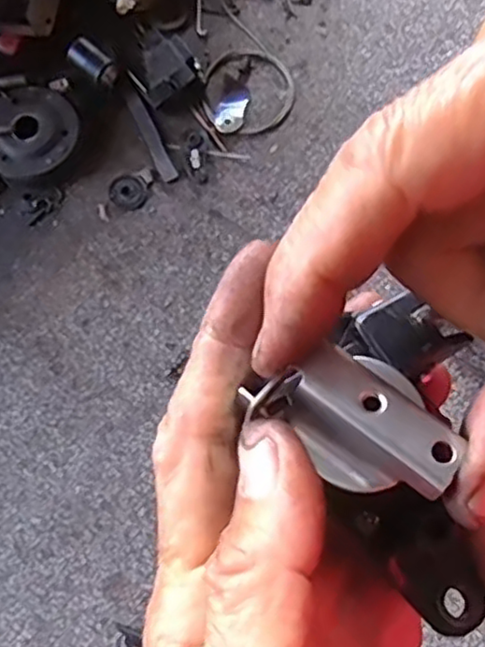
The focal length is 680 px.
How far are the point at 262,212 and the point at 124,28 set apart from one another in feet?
0.870

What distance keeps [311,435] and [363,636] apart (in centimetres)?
7.0

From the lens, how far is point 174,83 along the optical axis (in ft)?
2.460

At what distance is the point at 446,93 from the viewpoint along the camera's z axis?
0.361 feet

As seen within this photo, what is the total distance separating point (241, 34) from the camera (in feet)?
2.609

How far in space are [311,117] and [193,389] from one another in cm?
66.6

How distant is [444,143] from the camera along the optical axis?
4.30 inches

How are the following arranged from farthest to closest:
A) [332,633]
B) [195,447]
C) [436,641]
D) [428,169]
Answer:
[436,641] > [332,633] > [195,447] > [428,169]

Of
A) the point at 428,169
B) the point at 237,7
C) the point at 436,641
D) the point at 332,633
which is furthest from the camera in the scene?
the point at 237,7

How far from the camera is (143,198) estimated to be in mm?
748

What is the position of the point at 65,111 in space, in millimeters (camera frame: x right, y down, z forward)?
(-183, -221, 756)

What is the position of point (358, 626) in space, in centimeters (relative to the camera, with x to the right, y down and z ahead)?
(3.0, 7.8, 16.9)

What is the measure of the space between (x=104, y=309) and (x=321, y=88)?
34.0cm

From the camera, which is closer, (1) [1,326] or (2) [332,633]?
(2) [332,633]

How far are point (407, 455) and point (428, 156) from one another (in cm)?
5.4

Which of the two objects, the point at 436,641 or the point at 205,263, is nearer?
the point at 436,641

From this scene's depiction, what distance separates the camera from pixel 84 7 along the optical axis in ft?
2.625

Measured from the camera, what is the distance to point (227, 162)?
0.751 m

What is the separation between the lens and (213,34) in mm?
800

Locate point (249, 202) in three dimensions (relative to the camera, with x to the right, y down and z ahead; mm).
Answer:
(9, -127, 737)

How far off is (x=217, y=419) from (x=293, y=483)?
0.084ft

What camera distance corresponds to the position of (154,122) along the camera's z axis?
77.1cm

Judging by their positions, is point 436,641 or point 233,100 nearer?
point 436,641
